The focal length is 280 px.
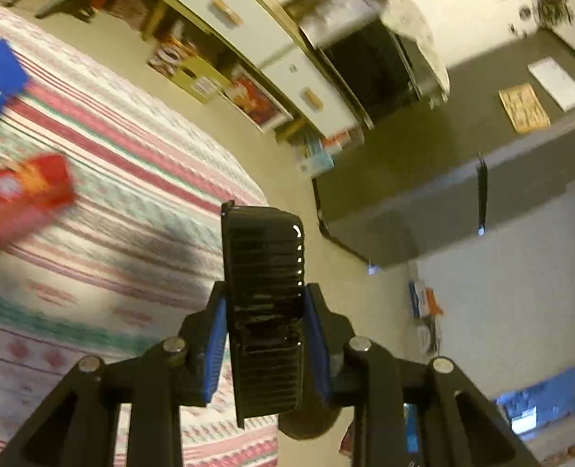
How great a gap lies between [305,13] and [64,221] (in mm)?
1117

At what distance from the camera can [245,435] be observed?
23.2 centimetres

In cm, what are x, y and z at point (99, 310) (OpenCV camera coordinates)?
(-13.3, 5.8, 16.6)

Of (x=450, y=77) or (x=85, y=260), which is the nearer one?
(x=85, y=260)

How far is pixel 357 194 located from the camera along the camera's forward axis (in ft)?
4.10

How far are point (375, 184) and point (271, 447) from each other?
3.687 ft

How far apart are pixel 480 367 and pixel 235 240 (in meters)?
3.30

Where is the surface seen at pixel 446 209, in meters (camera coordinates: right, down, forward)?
(0.754, -0.105, 1.185)

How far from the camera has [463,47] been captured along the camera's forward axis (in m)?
0.99

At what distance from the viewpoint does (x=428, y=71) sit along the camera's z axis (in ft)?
2.76

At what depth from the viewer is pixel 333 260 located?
134.1cm

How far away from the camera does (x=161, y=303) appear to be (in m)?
0.21

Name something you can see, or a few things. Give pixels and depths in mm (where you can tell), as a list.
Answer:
- black ribbed plastic tray (267, 323): 116 mm
- red snack packet (17, 198)

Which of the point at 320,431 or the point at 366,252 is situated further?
the point at 366,252

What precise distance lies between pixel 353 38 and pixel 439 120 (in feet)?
1.96

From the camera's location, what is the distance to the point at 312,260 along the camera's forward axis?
116.2 cm

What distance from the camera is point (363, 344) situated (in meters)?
0.08

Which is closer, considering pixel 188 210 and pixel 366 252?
pixel 188 210
